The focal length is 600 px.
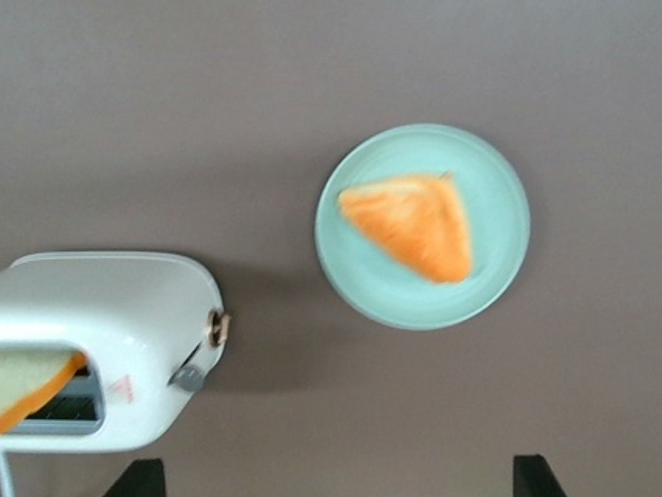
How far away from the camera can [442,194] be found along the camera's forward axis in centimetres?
55.3

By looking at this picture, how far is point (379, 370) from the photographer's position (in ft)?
2.107

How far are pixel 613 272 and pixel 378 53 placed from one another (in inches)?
12.36

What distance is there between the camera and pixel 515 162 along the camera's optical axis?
557mm

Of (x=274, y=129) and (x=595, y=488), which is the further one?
(x=595, y=488)

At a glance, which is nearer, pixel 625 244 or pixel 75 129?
pixel 625 244

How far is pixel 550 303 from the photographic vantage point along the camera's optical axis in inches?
23.37

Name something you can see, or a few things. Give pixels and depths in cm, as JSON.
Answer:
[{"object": "button", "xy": [190, 375], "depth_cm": 50.7}, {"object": "round knob", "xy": [218, 328], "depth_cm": 60.6}]

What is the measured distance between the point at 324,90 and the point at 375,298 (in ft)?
0.687

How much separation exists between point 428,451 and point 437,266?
0.234 meters

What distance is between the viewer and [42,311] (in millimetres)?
506

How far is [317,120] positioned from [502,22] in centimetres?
19.1

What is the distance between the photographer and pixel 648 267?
56.9cm

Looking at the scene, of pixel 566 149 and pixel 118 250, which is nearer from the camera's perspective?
pixel 566 149

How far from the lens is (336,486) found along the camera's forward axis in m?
0.695

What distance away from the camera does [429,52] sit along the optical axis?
1.768ft

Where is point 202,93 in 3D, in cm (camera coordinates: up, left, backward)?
(14.7, 12.1, -58.0)

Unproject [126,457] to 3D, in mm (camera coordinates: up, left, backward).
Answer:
(-244, 236, -718)
